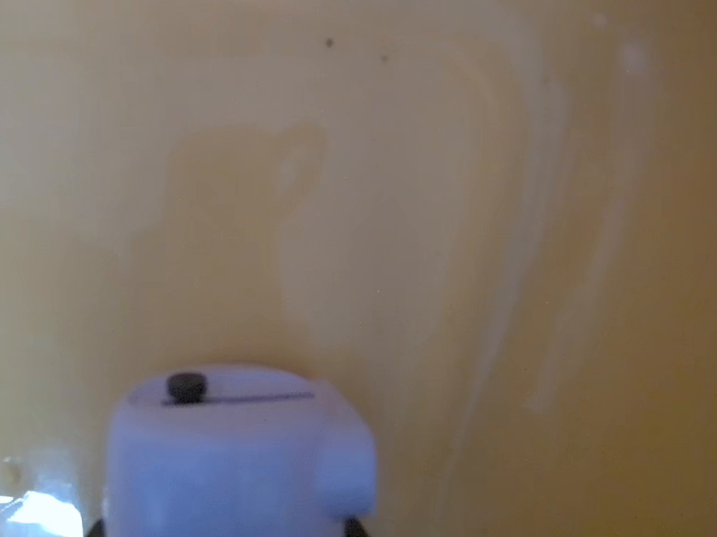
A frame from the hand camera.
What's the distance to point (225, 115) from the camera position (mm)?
Estimated at 82 millimeters.

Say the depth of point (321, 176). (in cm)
The depth is 8.9 centimeters.

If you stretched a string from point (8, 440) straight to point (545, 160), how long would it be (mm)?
It's about 111 millimeters.

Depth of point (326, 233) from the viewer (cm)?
It's roughly 9.0 centimeters from the lens.

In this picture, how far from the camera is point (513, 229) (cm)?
It's about 10.0 centimeters away.

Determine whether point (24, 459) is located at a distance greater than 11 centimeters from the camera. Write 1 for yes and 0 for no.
0

